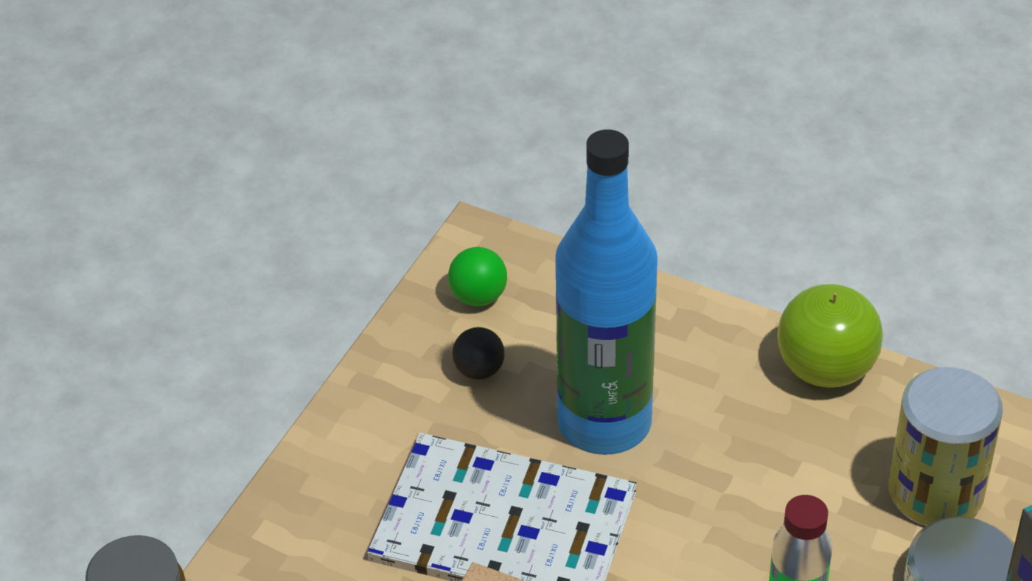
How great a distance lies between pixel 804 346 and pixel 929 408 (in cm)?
14.4

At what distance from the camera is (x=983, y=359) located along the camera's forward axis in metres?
2.849

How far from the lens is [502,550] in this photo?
1.665m

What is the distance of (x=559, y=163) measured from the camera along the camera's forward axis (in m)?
3.121

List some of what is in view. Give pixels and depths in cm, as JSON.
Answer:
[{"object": "can", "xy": [944, 444], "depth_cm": 160.9}, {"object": "bottle", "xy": [605, 310], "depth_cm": 161.8}]

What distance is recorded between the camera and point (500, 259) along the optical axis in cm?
183.5

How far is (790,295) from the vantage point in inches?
115.55

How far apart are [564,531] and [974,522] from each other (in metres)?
0.308

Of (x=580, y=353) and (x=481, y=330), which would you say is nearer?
(x=580, y=353)

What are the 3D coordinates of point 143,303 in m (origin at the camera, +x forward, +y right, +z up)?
(2.952, -0.501, -0.017)

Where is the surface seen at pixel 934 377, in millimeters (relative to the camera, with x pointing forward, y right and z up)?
(1643, 313, -65)

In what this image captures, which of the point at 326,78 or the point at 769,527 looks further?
the point at 326,78

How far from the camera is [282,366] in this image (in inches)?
112.96

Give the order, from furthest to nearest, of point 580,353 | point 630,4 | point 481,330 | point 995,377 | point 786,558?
1. point 630,4
2. point 995,377
3. point 481,330
4. point 580,353
5. point 786,558

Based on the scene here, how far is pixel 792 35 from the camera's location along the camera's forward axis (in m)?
3.301

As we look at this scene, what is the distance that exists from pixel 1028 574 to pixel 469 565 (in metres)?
0.416

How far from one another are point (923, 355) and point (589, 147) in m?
1.407

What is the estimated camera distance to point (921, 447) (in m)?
1.623
